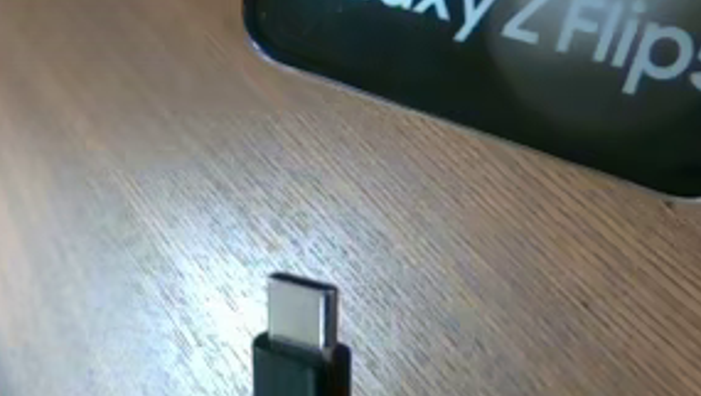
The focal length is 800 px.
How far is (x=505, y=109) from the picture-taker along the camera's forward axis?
97 millimetres

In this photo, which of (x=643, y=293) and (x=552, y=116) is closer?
(x=552, y=116)

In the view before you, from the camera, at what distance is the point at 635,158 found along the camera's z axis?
0.296 feet

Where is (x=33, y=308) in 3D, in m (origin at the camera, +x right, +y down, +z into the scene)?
(-0.150, 0.053, 0.369)

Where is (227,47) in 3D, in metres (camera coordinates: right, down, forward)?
(-0.048, -0.058, 0.310)

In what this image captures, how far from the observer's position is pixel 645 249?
193mm

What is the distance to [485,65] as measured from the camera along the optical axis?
0.097 metres

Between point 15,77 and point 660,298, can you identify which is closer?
point 660,298

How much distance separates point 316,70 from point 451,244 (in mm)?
128

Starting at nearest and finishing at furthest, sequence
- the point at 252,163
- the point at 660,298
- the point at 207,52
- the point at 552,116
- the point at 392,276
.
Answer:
the point at 552,116
the point at 660,298
the point at 392,276
the point at 252,163
the point at 207,52

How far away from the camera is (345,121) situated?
0.263 m

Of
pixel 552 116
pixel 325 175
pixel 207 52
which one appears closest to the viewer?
pixel 552 116

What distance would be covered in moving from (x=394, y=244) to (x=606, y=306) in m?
0.068

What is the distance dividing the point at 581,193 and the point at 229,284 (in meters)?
0.132

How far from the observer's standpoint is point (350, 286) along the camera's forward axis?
0.817 ft

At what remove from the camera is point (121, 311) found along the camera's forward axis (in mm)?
324

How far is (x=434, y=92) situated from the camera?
0.101m

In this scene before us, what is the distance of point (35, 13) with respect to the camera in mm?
422

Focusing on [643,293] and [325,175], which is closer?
[643,293]

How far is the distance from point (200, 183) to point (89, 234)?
7.6 centimetres

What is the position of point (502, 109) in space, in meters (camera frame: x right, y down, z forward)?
(0.018, -0.010, 0.097)

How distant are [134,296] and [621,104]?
0.864 feet

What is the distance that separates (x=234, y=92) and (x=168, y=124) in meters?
0.041
